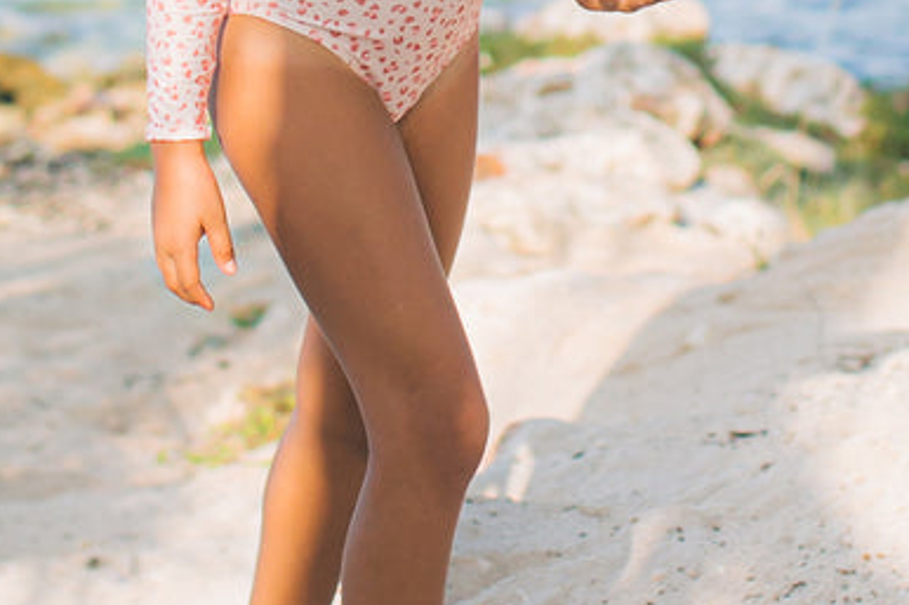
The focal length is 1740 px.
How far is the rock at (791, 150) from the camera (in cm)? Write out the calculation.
Edge pixels: (747, 128), (832, 172)
Real span ≈ 35.0 cm
Span in the image = √((832 − 747)² + (172 − 128)²) = 96 px
Distance = focal length × real span ÷ span in the image = 1740 × 35.0 ÷ 96 = 634.4 cm
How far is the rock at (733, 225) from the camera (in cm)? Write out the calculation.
Edge pixels: (681, 194), (784, 247)
Real span ≈ 35.9 cm
Span in the image = √((784 − 681)² + (247 − 194)²) = 116 px
Distance = focal length × real span ÷ span in the image = 1740 × 35.9 ÷ 116 = 538.5 cm
